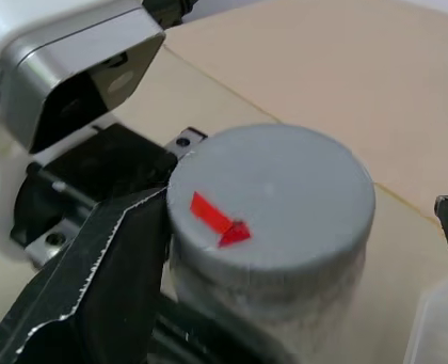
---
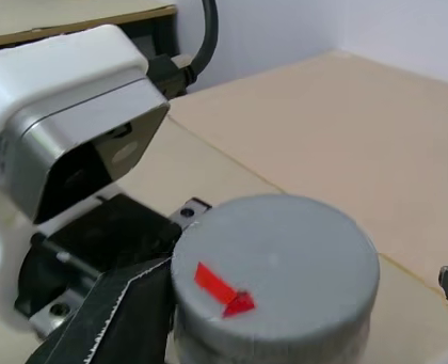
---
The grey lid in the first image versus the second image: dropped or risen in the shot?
risen
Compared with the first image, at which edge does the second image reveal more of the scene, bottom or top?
top
